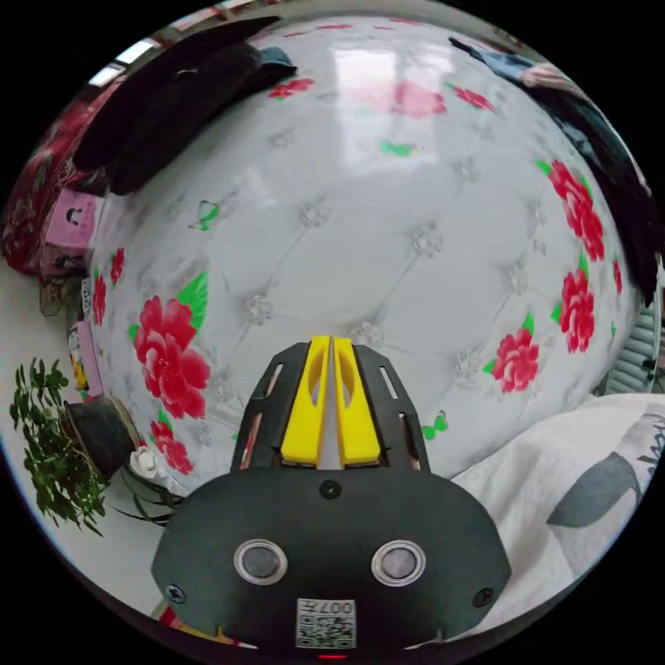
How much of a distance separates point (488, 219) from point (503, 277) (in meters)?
0.073

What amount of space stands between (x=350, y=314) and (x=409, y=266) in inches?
3.19

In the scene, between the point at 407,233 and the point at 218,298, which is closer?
the point at 407,233

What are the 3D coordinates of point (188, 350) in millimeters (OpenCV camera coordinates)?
(-213, 19, 236)

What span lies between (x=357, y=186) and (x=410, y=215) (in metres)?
0.069

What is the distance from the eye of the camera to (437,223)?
6.97 inches

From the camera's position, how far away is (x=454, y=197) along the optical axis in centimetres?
16.8

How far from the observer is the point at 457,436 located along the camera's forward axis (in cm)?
20.6

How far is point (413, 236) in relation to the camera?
0.183m

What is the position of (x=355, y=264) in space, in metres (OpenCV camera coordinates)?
(0.022, -0.076, 0.195)

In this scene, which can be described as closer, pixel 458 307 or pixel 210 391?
pixel 458 307

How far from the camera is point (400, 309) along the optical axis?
0.196 m

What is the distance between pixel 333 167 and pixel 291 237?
10.4 centimetres

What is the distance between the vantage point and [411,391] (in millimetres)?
206

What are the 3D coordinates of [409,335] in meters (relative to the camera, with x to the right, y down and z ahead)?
(0.080, -0.002, 0.198)

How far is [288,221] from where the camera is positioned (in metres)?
0.197

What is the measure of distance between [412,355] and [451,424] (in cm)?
11.0

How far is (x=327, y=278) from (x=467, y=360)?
7.27 inches

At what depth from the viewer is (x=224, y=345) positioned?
227 millimetres

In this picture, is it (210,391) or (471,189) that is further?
(210,391)

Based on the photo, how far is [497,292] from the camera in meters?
0.178
